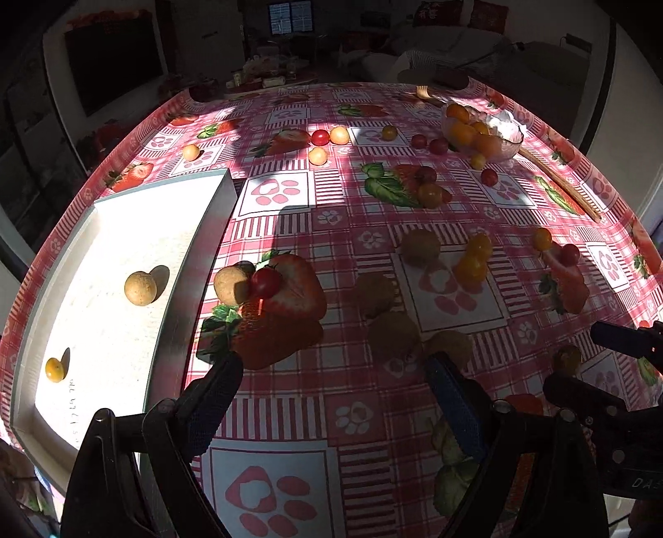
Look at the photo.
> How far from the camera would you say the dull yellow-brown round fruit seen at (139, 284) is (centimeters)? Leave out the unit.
13.9
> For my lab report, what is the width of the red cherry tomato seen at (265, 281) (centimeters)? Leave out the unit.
1.9
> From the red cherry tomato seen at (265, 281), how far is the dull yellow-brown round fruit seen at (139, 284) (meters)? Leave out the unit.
0.093
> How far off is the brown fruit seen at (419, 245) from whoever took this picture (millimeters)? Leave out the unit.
157
